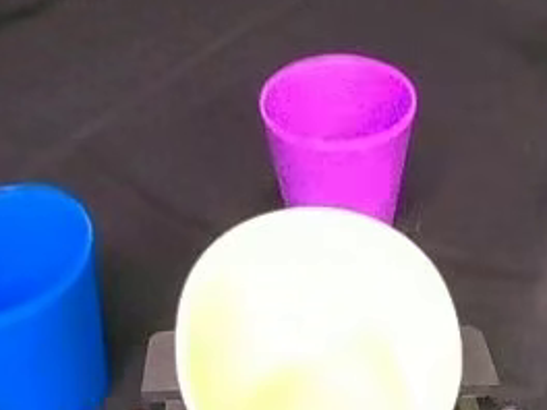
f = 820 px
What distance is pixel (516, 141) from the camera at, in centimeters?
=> Maybe 43.1 cm.
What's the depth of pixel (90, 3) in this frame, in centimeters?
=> Pixel (90, 3) sits about 57.3 cm away.
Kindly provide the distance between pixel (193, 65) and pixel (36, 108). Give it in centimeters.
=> It comes to 9.9 cm.
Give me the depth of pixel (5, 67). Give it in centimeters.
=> Maybe 51.6 cm.
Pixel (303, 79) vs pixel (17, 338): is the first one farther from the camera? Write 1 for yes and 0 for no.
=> 1
